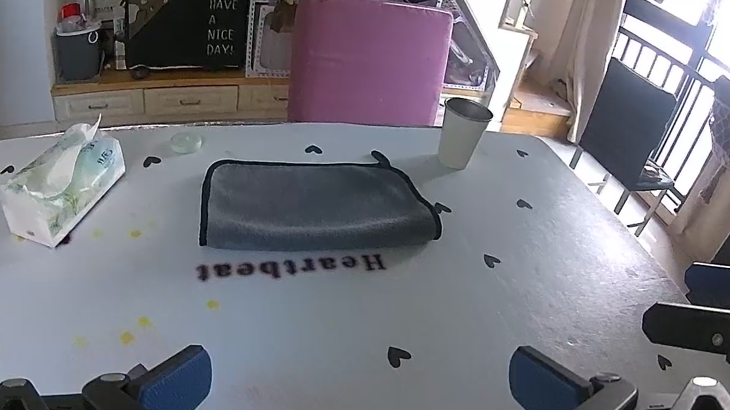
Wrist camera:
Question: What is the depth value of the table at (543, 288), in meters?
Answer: It's about 0.567 m away.

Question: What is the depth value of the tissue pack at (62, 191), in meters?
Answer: It's about 0.453 m away.

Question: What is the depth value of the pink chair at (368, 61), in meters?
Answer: It's about 1.976 m away.

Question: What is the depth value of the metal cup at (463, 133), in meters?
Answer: It's about 0.707 m away.

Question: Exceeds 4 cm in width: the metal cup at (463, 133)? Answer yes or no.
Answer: Yes

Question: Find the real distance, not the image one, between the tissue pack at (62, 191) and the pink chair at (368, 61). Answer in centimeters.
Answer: Estimated: 175.8 cm.

